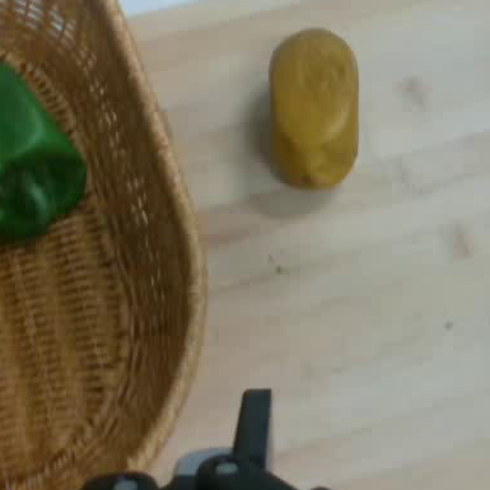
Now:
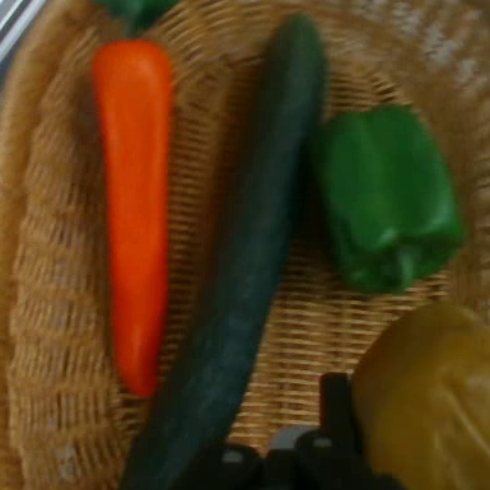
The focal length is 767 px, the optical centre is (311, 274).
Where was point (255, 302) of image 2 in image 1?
out of view
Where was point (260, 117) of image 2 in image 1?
out of view
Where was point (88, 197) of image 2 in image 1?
out of view
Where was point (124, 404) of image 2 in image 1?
out of view
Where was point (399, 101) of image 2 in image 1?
[13, 65]
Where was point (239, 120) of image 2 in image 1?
out of view
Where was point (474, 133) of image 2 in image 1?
[79, 68]
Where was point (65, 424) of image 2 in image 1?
out of view
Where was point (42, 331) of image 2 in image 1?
out of view
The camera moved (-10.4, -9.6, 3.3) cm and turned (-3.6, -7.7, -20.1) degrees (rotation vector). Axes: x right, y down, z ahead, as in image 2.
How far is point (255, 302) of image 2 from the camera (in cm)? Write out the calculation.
Match in image 1: out of view, so can't triangulate
Estimated depth ~ 33.6 cm
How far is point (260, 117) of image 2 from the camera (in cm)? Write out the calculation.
Match in image 1: out of view, so can't triangulate
Estimated depth ~ 38.1 cm
